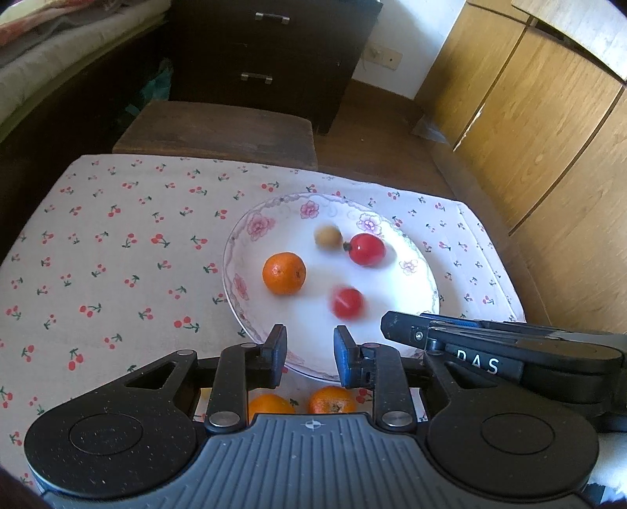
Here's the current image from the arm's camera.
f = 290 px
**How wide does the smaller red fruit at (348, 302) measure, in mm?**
28

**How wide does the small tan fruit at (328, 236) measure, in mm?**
26

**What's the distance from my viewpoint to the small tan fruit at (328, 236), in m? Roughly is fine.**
0.27

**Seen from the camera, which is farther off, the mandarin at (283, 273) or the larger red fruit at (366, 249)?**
larger red fruit

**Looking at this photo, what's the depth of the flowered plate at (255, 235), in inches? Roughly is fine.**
10

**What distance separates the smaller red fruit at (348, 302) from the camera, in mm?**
236

